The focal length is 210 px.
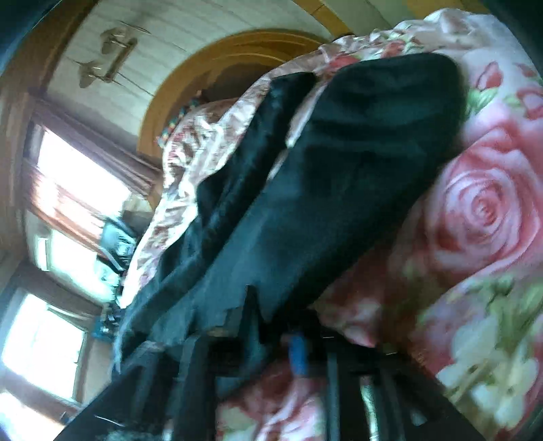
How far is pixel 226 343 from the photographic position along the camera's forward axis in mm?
71

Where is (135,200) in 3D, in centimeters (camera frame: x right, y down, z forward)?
(-138.8, -37.4, 181.1)

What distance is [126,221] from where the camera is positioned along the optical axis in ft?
6.27

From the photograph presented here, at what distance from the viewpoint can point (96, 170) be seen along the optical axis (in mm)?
1504

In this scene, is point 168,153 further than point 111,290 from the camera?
No

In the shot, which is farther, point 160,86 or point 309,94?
point 160,86

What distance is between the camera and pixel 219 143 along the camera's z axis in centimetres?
56.0

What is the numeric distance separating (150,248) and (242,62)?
153.7 cm

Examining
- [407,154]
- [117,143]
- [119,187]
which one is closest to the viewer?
[407,154]

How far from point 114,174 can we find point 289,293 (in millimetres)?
2090

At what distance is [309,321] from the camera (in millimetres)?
89

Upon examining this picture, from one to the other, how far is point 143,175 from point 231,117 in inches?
56.98

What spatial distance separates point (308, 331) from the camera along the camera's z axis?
8.3cm

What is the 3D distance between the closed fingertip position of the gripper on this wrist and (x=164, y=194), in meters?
1.15

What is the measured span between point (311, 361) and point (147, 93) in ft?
6.64

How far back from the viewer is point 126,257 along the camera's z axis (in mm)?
2014

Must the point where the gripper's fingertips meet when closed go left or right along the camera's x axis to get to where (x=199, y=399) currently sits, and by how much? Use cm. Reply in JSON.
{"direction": "left", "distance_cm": 2.1}

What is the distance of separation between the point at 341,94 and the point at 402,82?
0.05m

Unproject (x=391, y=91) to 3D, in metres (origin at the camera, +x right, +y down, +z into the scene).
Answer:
(0.083, -0.101, 0.099)

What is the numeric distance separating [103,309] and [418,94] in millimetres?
3968

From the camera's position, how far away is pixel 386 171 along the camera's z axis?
0.10m

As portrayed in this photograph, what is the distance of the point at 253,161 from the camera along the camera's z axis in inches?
9.59

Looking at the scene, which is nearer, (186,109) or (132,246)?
(186,109)

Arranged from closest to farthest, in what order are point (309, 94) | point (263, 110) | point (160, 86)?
point (309, 94)
point (263, 110)
point (160, 86)

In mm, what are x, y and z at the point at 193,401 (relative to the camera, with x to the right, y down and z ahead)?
(-21, 46, 42)

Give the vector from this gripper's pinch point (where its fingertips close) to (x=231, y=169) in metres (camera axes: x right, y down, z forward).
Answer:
(-0.061, -0.143, 0.185)

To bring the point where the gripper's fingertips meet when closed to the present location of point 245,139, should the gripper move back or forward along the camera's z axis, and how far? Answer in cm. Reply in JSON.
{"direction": "forward", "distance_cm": 18.5}
